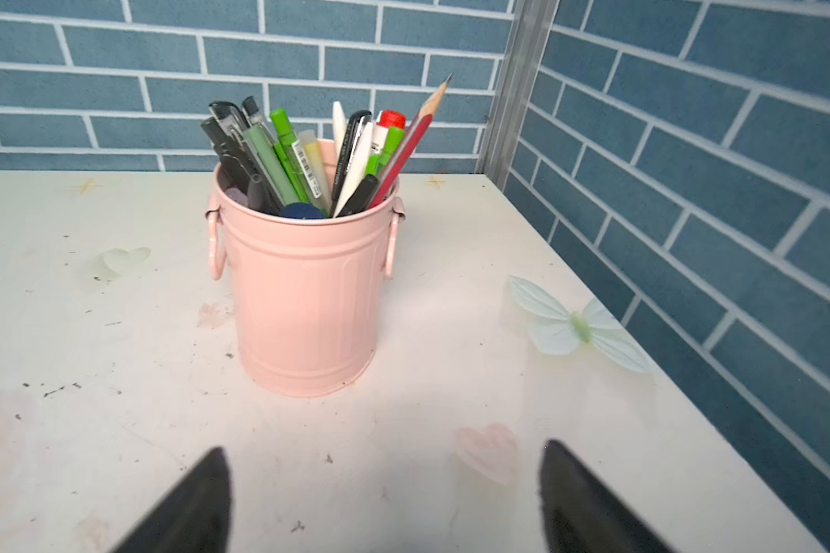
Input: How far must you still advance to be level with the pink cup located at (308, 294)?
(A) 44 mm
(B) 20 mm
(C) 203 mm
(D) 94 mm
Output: (D) 94 mm
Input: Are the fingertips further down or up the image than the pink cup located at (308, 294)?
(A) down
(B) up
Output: (A) down
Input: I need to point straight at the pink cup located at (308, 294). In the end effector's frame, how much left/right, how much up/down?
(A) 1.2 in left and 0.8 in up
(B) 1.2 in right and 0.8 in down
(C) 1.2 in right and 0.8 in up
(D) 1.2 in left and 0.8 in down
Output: (D) 1.2 in left and 0.8 in down
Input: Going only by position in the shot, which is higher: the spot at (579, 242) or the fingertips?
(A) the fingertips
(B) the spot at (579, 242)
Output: (B) the spot at (579, 242)
